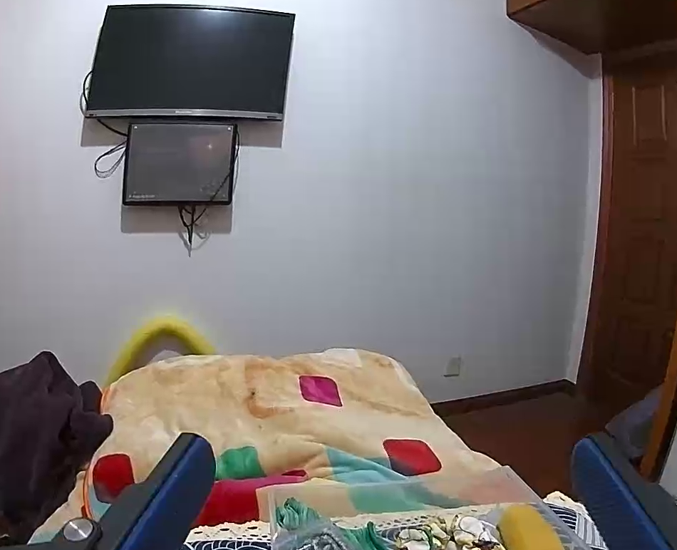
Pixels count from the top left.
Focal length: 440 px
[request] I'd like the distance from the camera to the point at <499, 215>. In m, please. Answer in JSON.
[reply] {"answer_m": 1.97}
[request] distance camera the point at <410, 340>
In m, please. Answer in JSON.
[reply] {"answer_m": 1.90}
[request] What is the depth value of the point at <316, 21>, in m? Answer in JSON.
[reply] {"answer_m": 1.55}
